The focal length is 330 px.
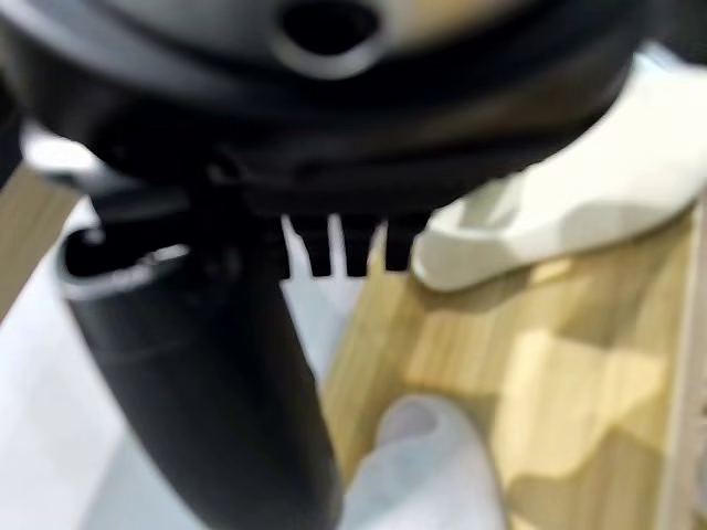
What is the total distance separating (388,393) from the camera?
315 millimetres

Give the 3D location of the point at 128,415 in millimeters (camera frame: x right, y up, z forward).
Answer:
(-45, -28, 67)

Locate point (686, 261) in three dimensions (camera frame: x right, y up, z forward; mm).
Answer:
(140, 7, 138)

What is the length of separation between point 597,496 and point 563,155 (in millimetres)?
170

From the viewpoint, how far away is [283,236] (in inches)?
4.16

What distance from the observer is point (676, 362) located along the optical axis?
12.7 centimetres

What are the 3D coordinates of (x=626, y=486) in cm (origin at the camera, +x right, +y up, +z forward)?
(10.5, -8.0, 12.6)

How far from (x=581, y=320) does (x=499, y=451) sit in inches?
3.41

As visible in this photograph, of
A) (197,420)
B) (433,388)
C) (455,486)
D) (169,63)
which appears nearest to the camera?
(169,63)

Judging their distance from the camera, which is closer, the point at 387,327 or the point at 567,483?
the point at 567,483

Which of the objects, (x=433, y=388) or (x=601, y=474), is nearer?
(x=601, y=474)

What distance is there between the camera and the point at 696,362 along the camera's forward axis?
0.405 ft

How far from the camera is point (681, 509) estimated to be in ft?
0.37

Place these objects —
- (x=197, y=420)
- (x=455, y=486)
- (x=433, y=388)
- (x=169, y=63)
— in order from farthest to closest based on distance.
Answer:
(x=433, y=388) → (x=455, y=486) → (x=197, y=420) → (x=169, y=63)

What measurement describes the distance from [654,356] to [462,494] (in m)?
0.11

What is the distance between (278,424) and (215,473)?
0.66 inches

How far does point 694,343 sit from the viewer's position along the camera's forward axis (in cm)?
12.5

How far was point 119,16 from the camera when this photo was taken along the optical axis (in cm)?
3.9

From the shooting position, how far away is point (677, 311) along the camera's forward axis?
13.4cm

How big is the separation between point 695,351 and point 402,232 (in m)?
0.12

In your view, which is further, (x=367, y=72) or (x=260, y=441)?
(x=260, y=441)

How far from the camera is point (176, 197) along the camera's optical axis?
0.06m

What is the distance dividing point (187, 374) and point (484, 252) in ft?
0.69
